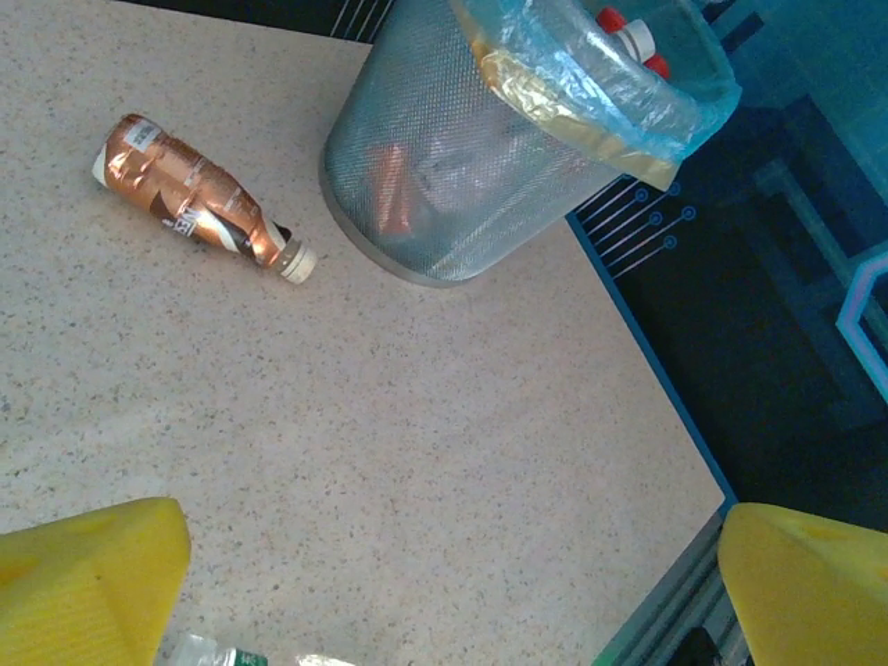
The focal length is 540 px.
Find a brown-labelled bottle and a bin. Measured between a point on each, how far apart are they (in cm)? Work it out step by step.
Brown-labelled bottle: pixel (146, 165), depth ≈ 36.6 cm
Bin: pixel (491, 111), depth ≈ 36.1 cm
Gap across the image ≈ 23.8 cm
Depth gap = 36.6 − 36.1 = 0.5 cm
Straight-line distance = √(gap across the image² + depth gap²) = √(23.8² + 0.5²) = 23.8 cm
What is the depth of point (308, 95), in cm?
56.8
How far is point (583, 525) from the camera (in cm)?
52.1
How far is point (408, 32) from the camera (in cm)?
38.4
